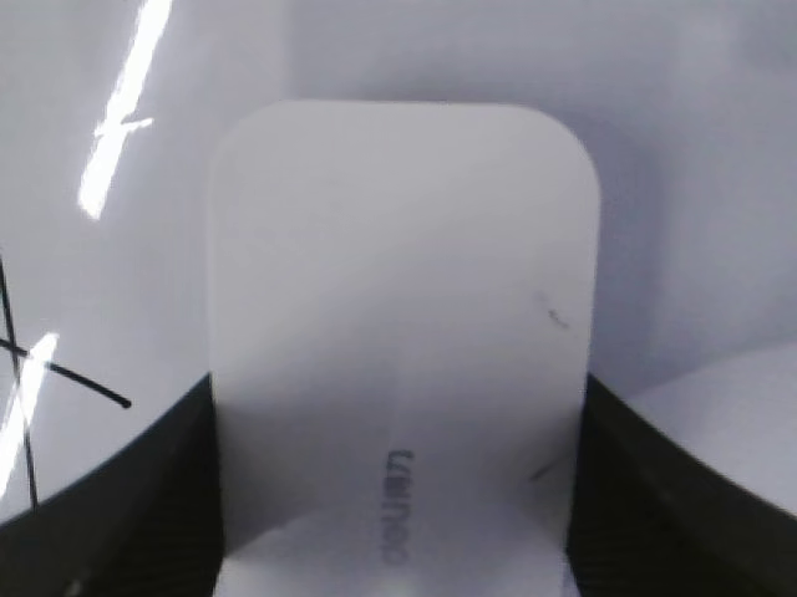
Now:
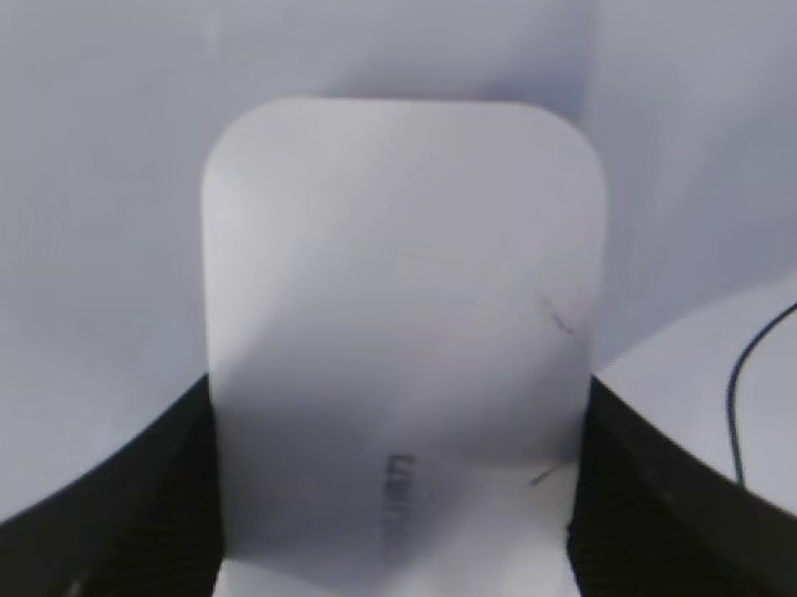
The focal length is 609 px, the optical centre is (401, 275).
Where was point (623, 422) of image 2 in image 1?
on the gripper
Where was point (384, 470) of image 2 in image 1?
moved
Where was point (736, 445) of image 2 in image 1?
out of view
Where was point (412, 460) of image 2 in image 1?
moved
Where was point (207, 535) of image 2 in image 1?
on the gripper
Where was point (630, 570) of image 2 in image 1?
on the gripper
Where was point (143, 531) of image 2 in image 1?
on the gripper
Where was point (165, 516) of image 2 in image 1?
on the gripper
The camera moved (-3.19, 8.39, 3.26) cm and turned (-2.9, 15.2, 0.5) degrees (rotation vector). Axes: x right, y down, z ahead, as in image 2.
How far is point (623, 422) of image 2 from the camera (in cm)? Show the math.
Same point in image 1: it moves with the camera, so can't triangulate
Depth by eye ≈ 9.3 cm
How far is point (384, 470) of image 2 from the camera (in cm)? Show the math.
Same point in image 1: it moved, so can't triangulate
Depth by eye ≈ 10.1 cm
